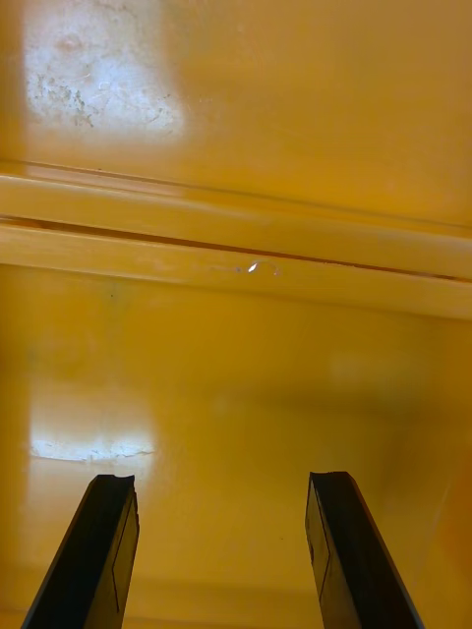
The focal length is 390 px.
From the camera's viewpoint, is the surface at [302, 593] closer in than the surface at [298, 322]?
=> nope
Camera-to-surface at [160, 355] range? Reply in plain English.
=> In this image, the depth of the surface at [160, 355] is roughly 22.4 centimeters.
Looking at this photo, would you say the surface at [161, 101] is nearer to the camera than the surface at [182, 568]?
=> yep
